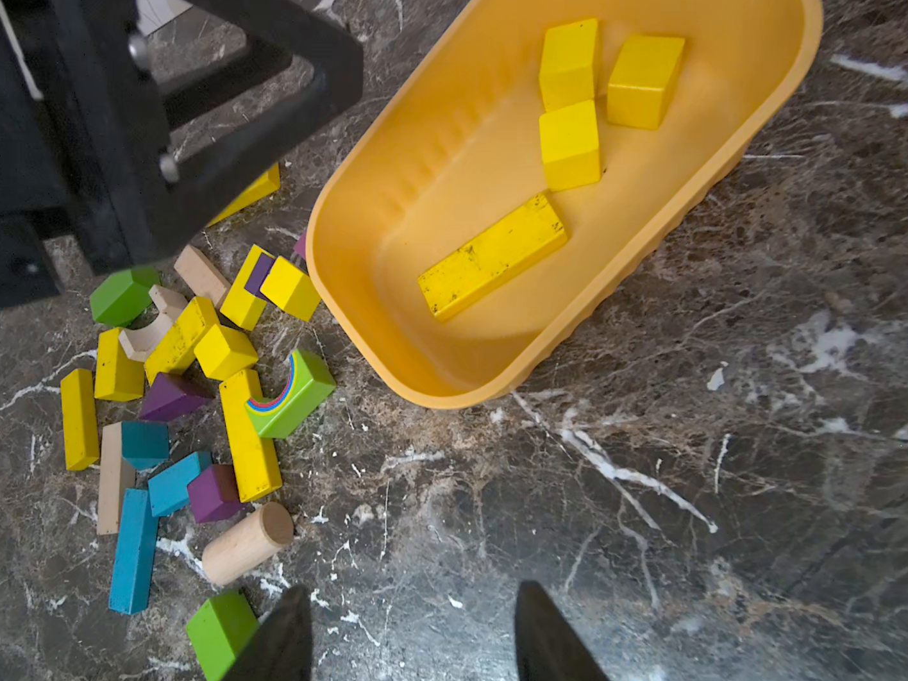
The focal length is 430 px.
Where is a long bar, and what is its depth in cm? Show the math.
Location: (249, 438)
Edge pixels: (237, 374), (262, 497)
Size in pixels = √((262 − 237)² + (497 − 374)²) = 126 px
True size ≈ 9.1 cm
Depth = focal length × true size ÷ size in pixels = 430 × 9.1 ÷ 126 = 31.1 cm
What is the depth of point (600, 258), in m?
0.249
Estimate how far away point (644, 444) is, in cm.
22.7
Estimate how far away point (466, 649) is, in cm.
24.6
